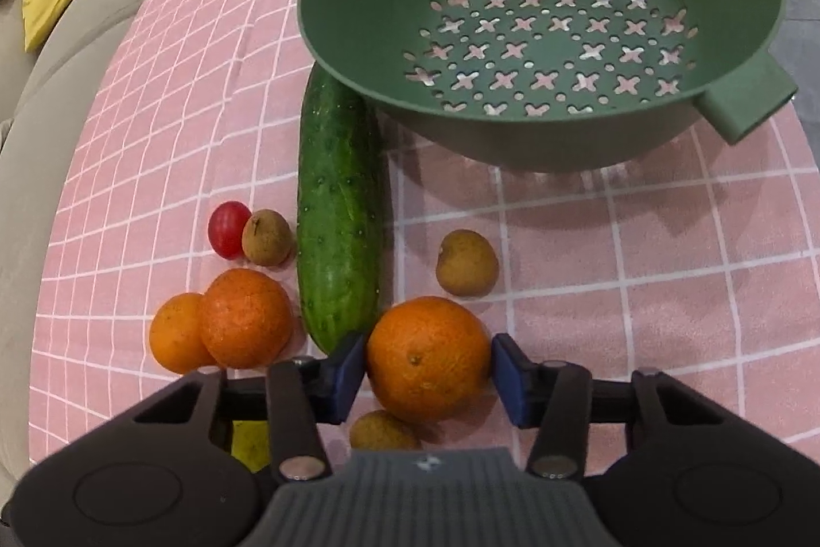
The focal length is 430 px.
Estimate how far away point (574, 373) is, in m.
0.092
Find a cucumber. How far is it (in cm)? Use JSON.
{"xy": [342, 180], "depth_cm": 17.8}
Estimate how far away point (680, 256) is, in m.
0.156
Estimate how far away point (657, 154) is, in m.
0.171
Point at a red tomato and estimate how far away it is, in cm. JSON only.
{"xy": [227, 221], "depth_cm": 20.9}
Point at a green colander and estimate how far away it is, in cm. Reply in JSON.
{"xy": [549, 12], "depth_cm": 21.0}
